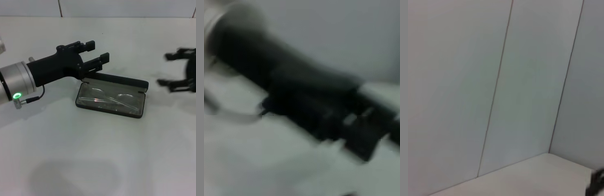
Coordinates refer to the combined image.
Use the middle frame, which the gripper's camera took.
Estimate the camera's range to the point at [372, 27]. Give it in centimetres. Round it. 81 centimetres
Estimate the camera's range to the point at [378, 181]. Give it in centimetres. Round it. 51 centimetres
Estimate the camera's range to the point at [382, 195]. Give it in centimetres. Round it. 49 centimetres
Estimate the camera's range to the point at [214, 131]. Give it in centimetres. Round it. 58 centimetres
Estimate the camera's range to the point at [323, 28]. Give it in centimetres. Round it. 80 centimetres
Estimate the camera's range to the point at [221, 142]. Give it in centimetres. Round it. 56 centimetres
